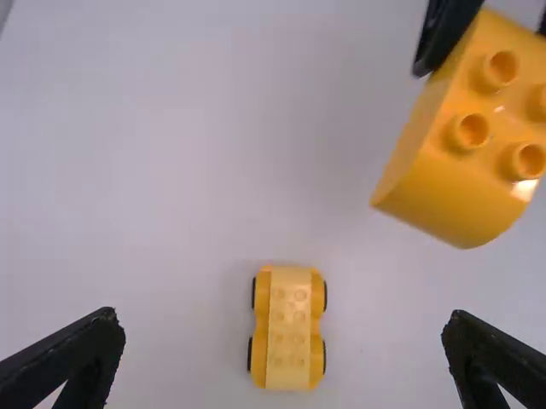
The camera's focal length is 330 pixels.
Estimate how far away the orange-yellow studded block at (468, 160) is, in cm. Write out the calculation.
Physical size ≈ 5.6 cm
Opposite edges: (433, 234), (531, 31)
Size in pixels = sqrt((531 - 433)^2 + (234 - 31)^2) = 225 px
Depth = focal length * physical size / size in pixels = 330 * 5.6 / 225 = 8.2 cm
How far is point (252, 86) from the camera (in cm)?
34.2
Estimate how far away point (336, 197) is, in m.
0.316
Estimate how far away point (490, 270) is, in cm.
30.5
